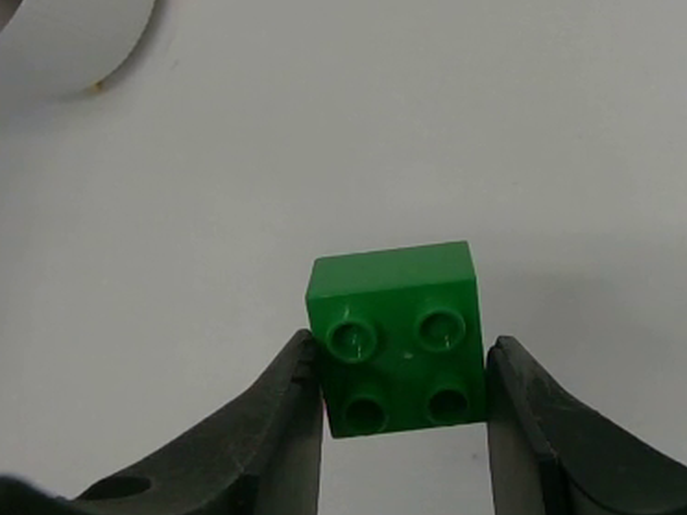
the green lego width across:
2.8 cm
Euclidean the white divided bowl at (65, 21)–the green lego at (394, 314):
35.2 cm
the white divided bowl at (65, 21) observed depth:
39.6 cm
